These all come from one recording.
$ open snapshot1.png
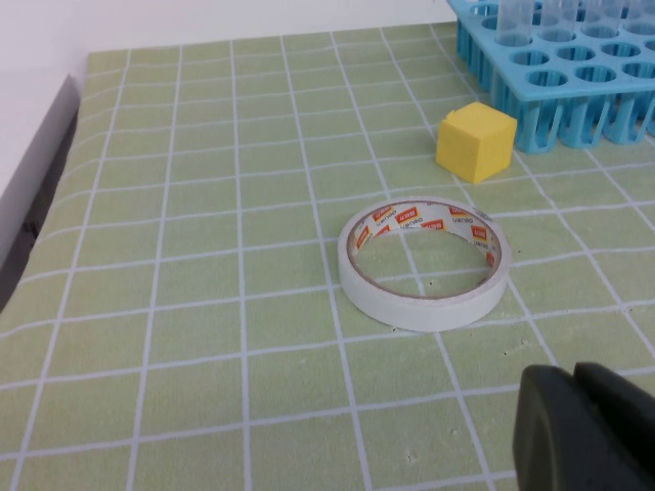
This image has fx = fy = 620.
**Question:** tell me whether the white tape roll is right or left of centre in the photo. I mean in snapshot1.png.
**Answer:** Right.

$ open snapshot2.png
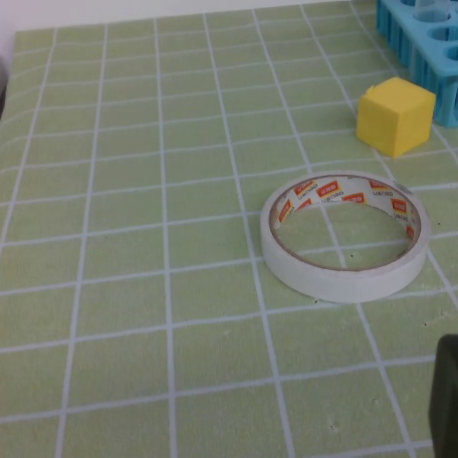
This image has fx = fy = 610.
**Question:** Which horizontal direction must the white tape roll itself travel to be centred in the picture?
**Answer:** Left.

